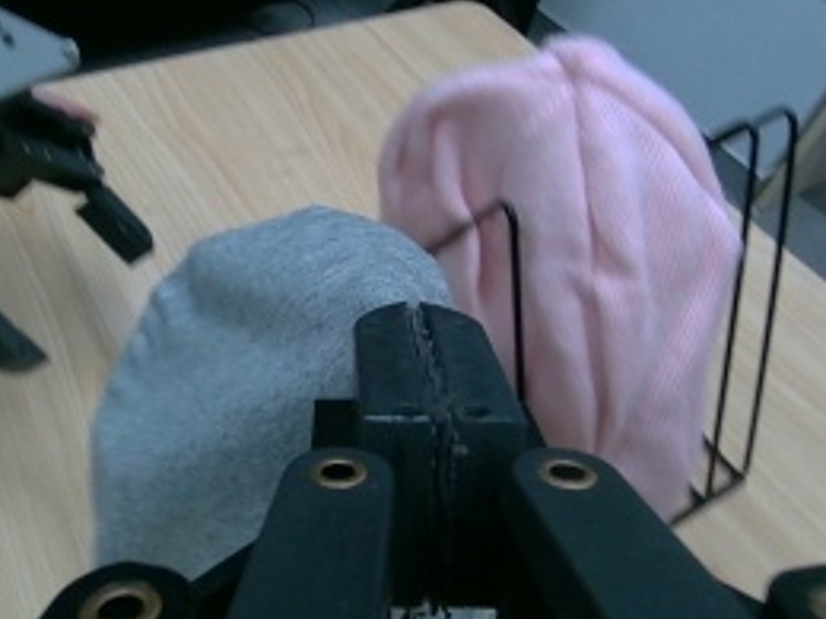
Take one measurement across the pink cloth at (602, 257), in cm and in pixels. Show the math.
Actual size ≈ 13.8 cm
Endpoints: (467, 74), (703, 394)
Size in pixels = √((703 - 467)² + (394 - 74)²) = 398 px
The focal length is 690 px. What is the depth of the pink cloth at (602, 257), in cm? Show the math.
Distance = focal length × actual size / size in pixels = 690 × 13.8 / 398 = 23.9 cm
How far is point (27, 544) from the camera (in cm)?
31.7
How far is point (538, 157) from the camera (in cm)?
23.0
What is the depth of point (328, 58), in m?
0.598
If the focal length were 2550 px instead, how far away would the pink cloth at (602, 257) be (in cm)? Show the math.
Distance = focal length × actual size / size in pixels = 2550 × 13.8 / 398 = 88.4 cm
